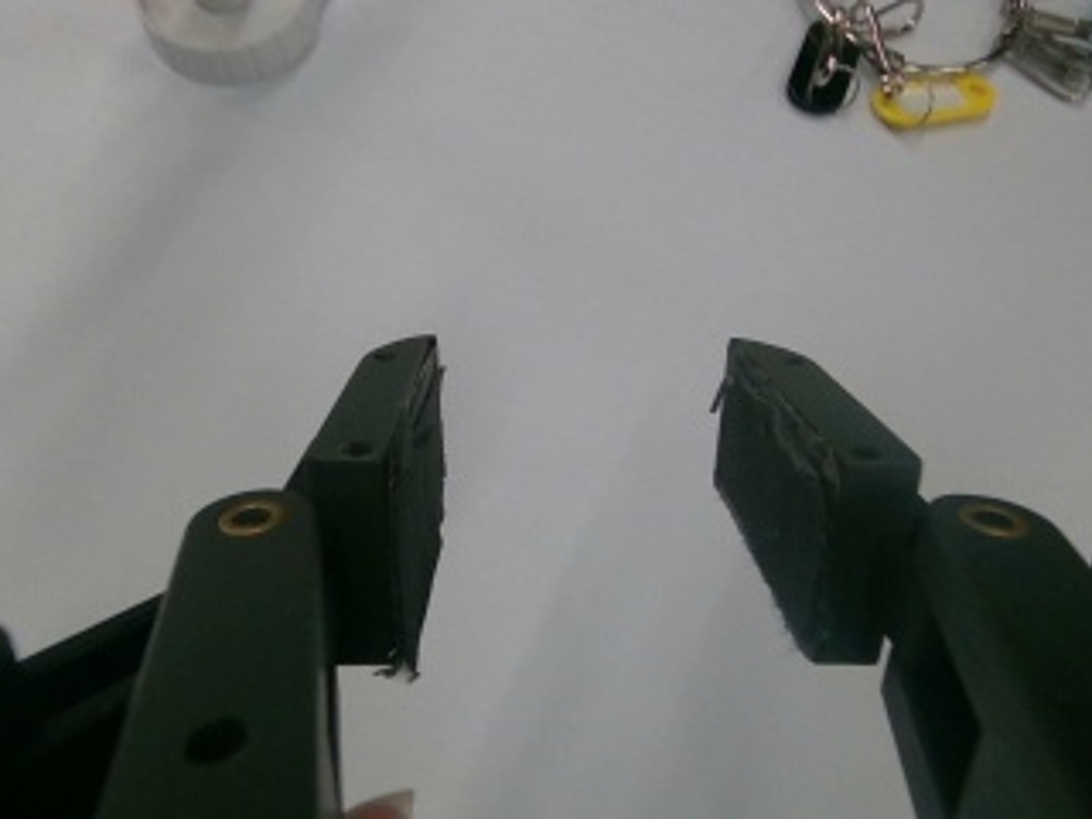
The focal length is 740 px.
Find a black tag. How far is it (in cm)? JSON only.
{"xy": [824, 69], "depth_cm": 26.3}
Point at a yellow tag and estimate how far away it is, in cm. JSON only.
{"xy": [940, 100], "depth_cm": 26.8}
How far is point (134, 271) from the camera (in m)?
0.228
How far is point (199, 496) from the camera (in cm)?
20.7
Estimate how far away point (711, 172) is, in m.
0.254
